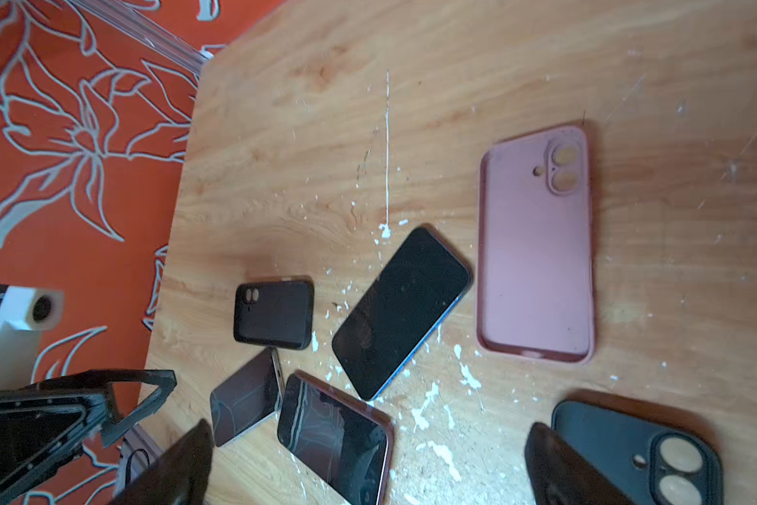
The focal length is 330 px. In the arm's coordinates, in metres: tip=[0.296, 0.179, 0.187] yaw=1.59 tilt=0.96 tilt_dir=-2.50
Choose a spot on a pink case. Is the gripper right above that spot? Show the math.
Pink case: pixel (536, 262)
Spot straight below the gripper: (527, 384)
Gap right in the picture: about 0.016 m
Gap up in the picture: about 0.078 m
Picture right, in the arm's axes = (cos(yaw), sin(yaw)) = (cos(1.59), sin(1.59)) = (-0.019, 1.000)
Picture up, in the arm's axes = (-sin(yaw), cos(yaw)) = (-1.000, -0.019)
Move = gap right * picture right + gap up * picture up = 0.016 * (-0.019, 1.000) + 0.078 * (-1.000, -0.019) = (-0.078, 0.015) m
New position = tip + move = (0.296, 0.179) + (-0.078, 0.015) = (0.218, 0.194) m
Length of the move = sqrt((-0.078)^2 + 0.015^2) = 0.079 m
Lined up (within 0.02 m)? 0.079 >= 0.02, so no
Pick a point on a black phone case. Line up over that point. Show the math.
Black phone case: pixel (271, 320)
Spot straight below the gripper: (527, 384)
Gap right in the picture: about -0.292 m
Gap up in the picture: about 0.055 m
Picture right, in the arm's axes = (cos(yaw), sin(yaw)) = (cos(1.59), sin(1.59)) = (-0.019, 1.000)
Picture up, in the arm's axes = (-sin(yaw), cos(yaw)) = (-1.000, -0.019)
Move = gap right * picture right + gap up * picture up = -0.292 * (-0.019, 1.000) + 0.055 * (-1.000, -0.019) = (-0.049, -0.293) m
New position = tip + move = (0.296, 0.179) + (-0.049, -0.293) = (0.247, -0.114) m
Length of the move = sqrt((-0.049)^2 + (-0.293)^2) = 0.297 m
Lined up before moving (within 0.02 m)? 0.297 >= 0.02, so no
